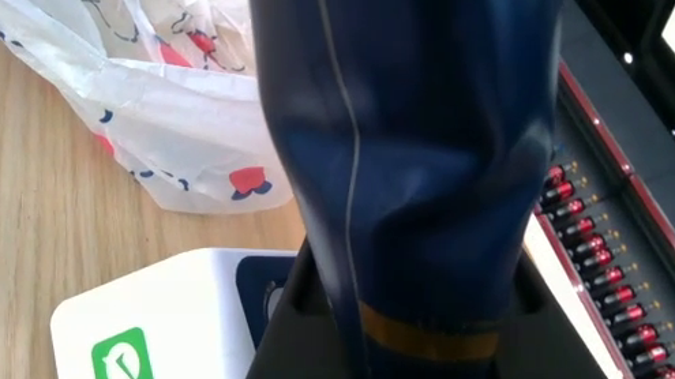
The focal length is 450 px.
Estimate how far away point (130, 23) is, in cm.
24.7
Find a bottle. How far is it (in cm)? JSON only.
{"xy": [645, 334], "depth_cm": 206.9}
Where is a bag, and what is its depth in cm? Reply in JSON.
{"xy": [123, 23], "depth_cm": 24.0}
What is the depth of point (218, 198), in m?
0.21
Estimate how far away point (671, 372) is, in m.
2.02
